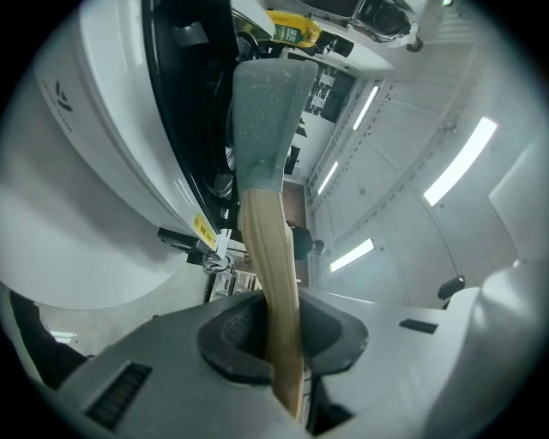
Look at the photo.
What's the depth to the point at (x=311, y=267)?

About 3.42 m

Find the distance between the point at (x=364, y=132) and the camera.

About 2.51 m

what is distance between the point at (x=343, y=152) and the point at (x=375, y=133)

About 1.02 m

Given the point at (x=294, y=206) and the point at (x=338, y=261), return the one closer to the camera.

The point at (x=338, y=261)

